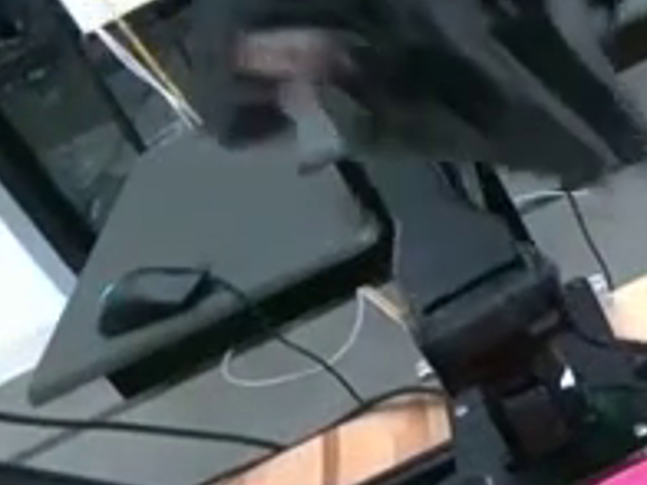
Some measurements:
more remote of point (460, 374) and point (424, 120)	point (460, 374)
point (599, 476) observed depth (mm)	613
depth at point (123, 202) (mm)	1421
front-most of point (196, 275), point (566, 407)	point (566, 407)
